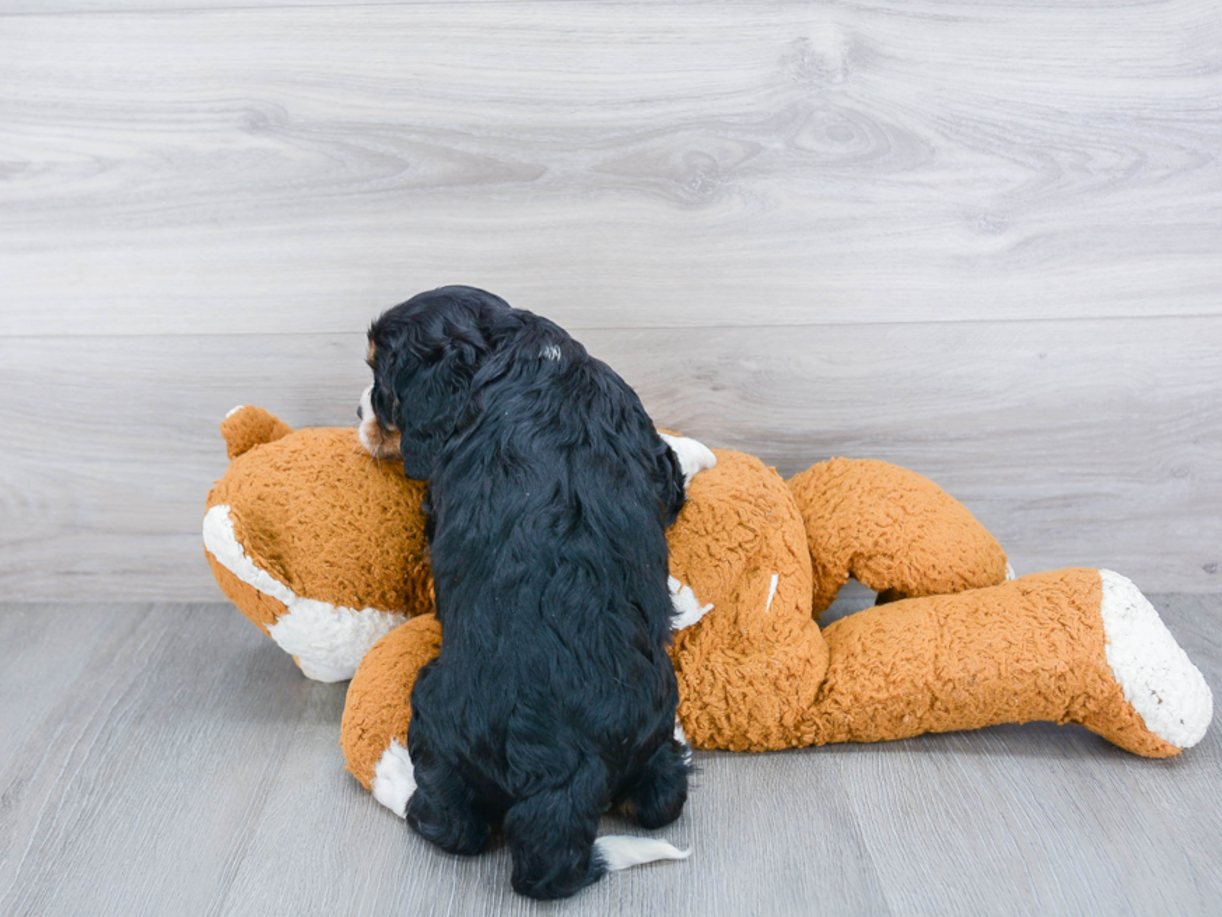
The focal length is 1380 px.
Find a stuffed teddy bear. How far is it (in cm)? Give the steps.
Position in the image: (728, 604)
Endpoints: (203, 541), (1197, 674)
Span in the image = √((1197 − 203)² + (674 − 541)²) = 1003 px
Actual span ≈ 54.0 cm
Distance = focal length × actual span / span in the image = 1380 × 54.0 / 1003 = 74.3 cm
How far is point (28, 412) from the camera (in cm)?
91.3
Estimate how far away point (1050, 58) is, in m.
0.811
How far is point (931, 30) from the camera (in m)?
0.809
